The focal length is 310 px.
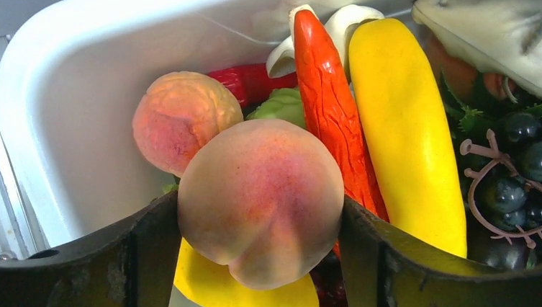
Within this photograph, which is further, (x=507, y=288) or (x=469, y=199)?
(x=469, y=199)

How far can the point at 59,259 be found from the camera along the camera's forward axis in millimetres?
70

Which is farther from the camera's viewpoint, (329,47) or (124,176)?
(124,176)

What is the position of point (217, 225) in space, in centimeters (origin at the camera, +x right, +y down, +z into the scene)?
(-1.9, 2.5, 11.0)

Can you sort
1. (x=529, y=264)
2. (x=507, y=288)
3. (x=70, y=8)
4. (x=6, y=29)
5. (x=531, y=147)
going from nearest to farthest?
1. (x=507, y=288)
2. (x=70, y=8)
3. (x=531, y=147)
4. (x=529, y=264)
5. (x=6, y=29)

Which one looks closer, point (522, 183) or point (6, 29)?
point (522, 183)

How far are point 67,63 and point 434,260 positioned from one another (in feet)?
0.458

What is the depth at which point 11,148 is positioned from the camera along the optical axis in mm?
121

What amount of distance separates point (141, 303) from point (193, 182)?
1.68 inches

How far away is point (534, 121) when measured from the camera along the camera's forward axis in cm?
14.5

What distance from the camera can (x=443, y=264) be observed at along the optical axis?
67 millimetres

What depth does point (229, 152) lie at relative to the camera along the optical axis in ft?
0.370

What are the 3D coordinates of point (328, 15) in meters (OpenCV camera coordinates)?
(0.032, -0.076, 0.172)

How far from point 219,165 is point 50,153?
0.072 m

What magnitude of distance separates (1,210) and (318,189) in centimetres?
30.3

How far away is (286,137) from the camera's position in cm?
11.6

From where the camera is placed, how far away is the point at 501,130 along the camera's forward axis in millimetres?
149

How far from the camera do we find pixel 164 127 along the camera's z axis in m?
0.151

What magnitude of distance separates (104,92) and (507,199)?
0.195 metres

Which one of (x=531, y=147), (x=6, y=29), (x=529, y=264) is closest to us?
(x=531, y=147)

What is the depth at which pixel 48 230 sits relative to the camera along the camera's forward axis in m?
0.127

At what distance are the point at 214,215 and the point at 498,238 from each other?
0.154 meters

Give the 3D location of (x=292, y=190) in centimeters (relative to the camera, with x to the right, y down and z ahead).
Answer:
(0.8, 1.3, 11.0)
